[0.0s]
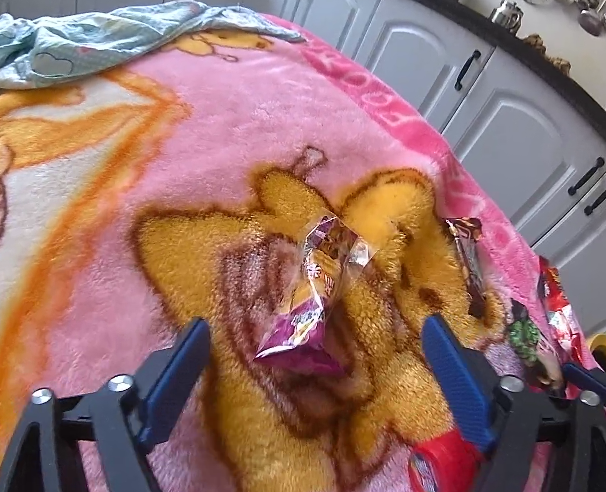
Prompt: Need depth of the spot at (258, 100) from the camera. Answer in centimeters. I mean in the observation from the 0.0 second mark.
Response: approx. 23.9 centimetres

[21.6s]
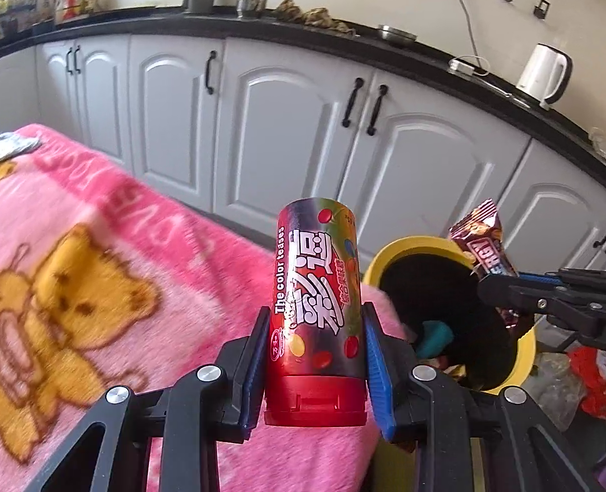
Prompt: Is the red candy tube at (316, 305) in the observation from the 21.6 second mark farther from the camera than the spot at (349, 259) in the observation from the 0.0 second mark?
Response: no

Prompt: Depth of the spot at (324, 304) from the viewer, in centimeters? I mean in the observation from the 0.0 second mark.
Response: approx. 12.0 centimetres

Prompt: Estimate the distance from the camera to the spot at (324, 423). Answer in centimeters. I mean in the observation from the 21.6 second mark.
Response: approx. 8.6 centimetres

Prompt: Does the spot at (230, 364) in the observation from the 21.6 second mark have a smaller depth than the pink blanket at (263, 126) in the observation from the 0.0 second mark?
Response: yes

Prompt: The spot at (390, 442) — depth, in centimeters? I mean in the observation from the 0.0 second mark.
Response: approx. 11.4 centimetres

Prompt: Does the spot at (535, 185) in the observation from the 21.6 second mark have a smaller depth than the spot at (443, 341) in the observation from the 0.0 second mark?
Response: no

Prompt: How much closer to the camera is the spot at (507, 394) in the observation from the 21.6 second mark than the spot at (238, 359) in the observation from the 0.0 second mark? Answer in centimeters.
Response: 5.7 centimetres

